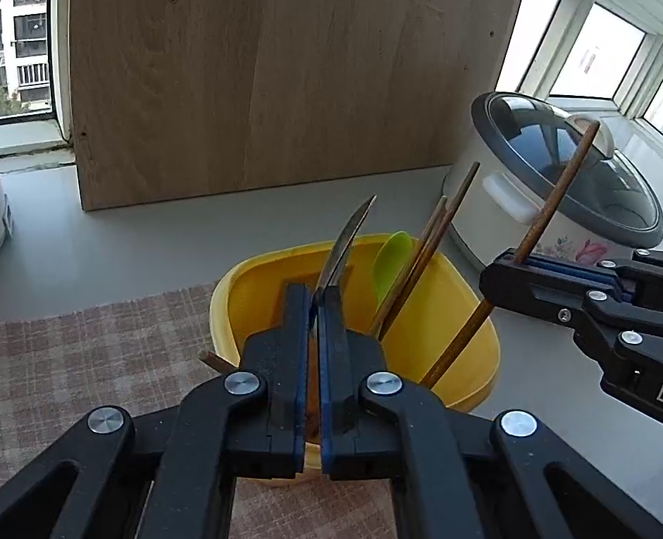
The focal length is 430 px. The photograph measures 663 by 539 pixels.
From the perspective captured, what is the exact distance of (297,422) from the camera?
0.079m

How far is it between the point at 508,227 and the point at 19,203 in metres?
0.494

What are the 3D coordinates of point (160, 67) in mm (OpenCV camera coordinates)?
(-148, -170, 325)

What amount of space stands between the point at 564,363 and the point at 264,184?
39.3 cm

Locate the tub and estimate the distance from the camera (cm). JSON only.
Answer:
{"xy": [432, 319], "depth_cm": 27.4}

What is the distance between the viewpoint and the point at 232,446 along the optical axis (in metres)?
0.072

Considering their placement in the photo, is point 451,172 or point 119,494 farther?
point 451,172

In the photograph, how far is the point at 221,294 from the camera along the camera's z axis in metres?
0.207

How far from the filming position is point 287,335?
0.099 metres

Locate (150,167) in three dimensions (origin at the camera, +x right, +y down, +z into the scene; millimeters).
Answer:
(-176, -95, 386)

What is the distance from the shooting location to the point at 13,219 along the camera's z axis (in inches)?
13.49

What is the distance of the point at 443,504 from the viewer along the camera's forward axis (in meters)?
0.057

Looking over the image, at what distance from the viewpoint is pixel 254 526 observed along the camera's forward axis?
25.6 centimetres

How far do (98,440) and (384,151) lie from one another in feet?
1.695

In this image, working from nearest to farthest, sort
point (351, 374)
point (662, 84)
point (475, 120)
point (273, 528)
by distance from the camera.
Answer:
1. point (351, 374)
2. point (273, 528)
3. point (475, 120)
4. point (662, 84)

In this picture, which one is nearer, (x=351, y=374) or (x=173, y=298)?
(x=351, y=374)

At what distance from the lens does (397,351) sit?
0.304m

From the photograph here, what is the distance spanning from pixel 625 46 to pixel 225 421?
152.4 cm
